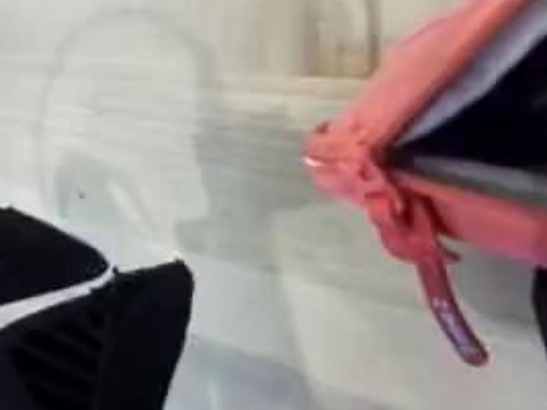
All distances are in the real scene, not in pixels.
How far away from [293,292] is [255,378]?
0.058 meters

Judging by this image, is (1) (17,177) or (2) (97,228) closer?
(2) (97,228)

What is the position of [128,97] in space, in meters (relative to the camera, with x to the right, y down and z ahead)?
(-0.075, -0.056, 0.406)

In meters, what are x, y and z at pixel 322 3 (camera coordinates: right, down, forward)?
(0.020, -0.081, 0.303)

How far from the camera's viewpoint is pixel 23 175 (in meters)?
0.499

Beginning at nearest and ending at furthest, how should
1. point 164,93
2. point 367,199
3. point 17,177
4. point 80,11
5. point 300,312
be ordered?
1. point 367,199
2. point 300,312
3. point 164,93
4. point 80,11
5. point 17,177

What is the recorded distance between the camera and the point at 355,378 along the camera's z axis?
0.326 metres

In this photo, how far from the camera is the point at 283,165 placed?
1.094ft

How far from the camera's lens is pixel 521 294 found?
261 millimetres

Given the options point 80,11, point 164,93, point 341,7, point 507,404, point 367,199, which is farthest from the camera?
point 80,11

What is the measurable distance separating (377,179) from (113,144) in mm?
272

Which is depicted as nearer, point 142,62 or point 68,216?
point 142,62

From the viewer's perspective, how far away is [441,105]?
0.546ft

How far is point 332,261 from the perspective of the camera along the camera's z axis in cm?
32.3

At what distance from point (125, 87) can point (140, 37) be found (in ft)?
0.096

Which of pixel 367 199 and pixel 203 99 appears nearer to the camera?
pixel 367 199

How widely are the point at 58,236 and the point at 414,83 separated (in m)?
0.120

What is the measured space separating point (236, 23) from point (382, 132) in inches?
7.07

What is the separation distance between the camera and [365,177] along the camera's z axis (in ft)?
0.590

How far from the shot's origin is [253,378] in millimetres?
375

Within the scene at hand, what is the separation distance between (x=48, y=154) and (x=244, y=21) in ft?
0.629

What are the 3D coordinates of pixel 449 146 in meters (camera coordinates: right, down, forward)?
(0.044, -0.015, 0.186)

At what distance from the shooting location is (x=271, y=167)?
1.115ft
